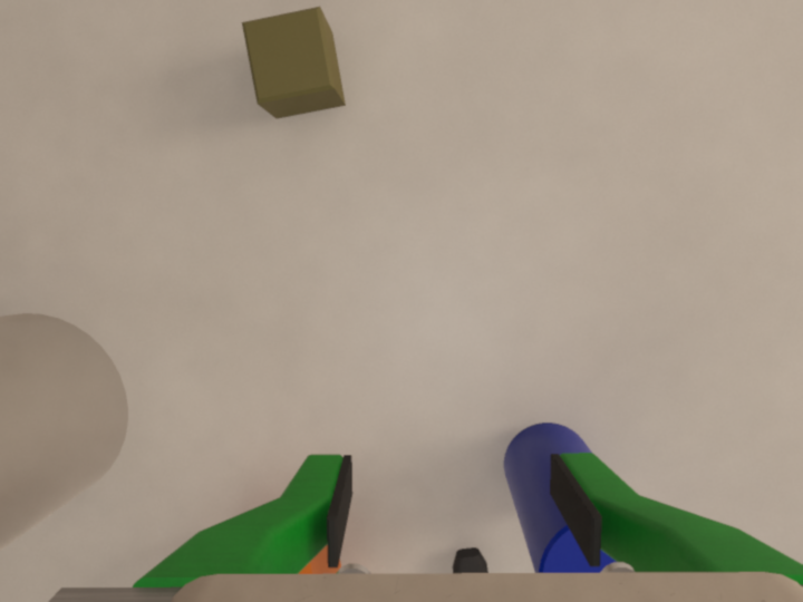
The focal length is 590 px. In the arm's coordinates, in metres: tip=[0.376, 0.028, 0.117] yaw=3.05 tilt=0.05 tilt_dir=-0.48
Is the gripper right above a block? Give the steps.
Block: at (293, 62)
Spot straight below the gripper: (443, 371)
Gap right in the image ≈ -0.053 m
Gap up in the image ≈ 0.115 m
Image right, in the arm's axes = (cos(yaw), sin(yaw)) = (cos(3.05), sin(3.05)) = (-0.996, 0.091)
Image up, in the arm's axes = (-sin(yaw), cos(yaw)) = (-0.091, -0.996)
Move = gap right × image right + gap up × image up = -0.053 × (-0.996, 0.091) + 0.115 × (-0.091, -0.996) = (0.042, -0.119) m
New position = tip + move = (0.376, 0.028) + (0.042, -0.119) = (0.418, -0.091) m
Distance to move = √(0.042² + (-0.119)²) = 0.126 m
Lined up (within 0.02 m)? 0.126 ≥ 0.02, so no
